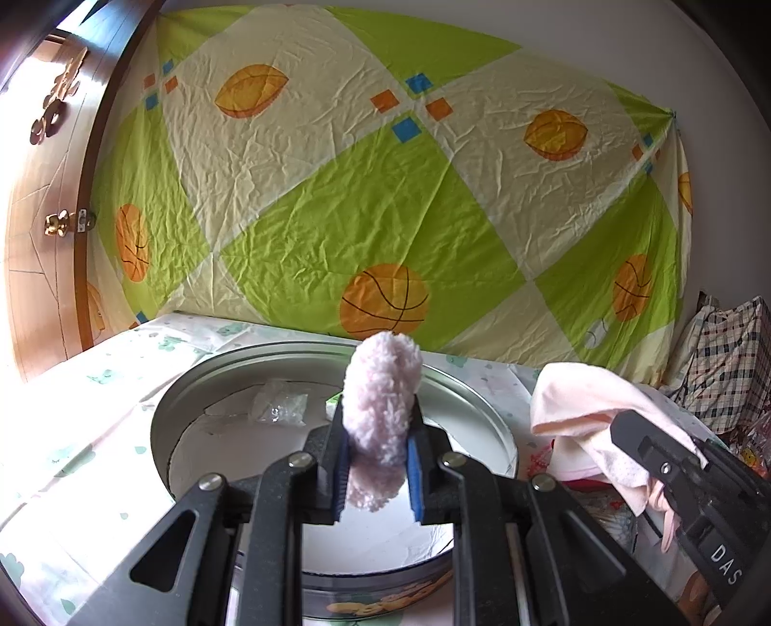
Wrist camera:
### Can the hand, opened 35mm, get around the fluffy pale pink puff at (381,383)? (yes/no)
yes

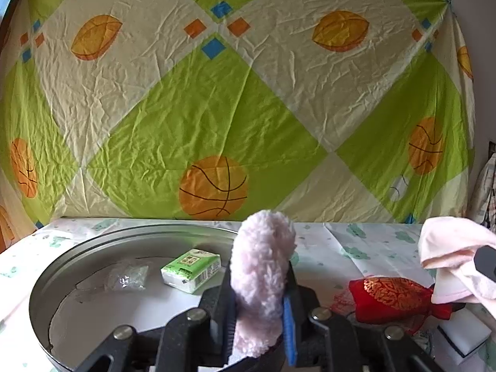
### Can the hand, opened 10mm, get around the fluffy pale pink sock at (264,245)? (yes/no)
no

